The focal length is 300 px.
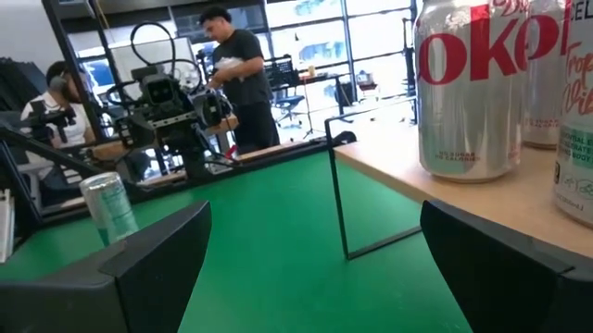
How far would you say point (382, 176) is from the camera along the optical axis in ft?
0.79

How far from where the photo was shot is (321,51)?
3.36 meters

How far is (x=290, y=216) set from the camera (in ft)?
1.56

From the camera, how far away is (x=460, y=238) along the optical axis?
86mm

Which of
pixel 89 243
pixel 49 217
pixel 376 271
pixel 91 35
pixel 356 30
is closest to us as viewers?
pixel 376 271

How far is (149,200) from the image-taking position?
70.4 centimetres

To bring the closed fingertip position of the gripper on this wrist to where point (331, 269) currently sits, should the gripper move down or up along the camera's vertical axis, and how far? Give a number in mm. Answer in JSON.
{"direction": "down", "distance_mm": 101}

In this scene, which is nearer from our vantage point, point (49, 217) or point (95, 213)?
point (95, 213)

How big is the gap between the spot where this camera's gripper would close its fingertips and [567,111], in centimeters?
12.4

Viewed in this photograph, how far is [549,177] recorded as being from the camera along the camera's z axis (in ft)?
0.62

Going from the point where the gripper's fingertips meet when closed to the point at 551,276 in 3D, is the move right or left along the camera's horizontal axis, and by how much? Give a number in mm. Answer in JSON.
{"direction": "right", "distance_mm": 40}

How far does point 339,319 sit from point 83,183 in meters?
0.39

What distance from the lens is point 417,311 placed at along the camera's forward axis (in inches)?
10.95

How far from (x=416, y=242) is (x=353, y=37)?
3453 millimetres

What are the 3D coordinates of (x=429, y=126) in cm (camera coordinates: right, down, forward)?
(8.9, -2.7, 19.9)

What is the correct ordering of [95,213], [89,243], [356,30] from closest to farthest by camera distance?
[95,213]
[89,243]
[356,30]

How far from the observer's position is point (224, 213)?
53.3 centimetres

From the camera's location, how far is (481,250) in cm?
7.8

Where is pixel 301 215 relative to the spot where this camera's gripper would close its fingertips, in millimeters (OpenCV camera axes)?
(-1, 59, 363)

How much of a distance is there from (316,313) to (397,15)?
12.586 ft

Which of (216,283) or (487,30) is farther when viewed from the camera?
(216,283)

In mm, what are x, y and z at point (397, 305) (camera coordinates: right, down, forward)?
(97, 134, 288)

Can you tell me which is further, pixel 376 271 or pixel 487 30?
pixel 376 271

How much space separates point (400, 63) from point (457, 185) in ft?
12.15

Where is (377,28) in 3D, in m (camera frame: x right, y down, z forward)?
(0.935, -1.577, 3.425)

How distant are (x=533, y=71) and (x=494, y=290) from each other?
22.6 centimetres

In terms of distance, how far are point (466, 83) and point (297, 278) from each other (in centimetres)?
26.3
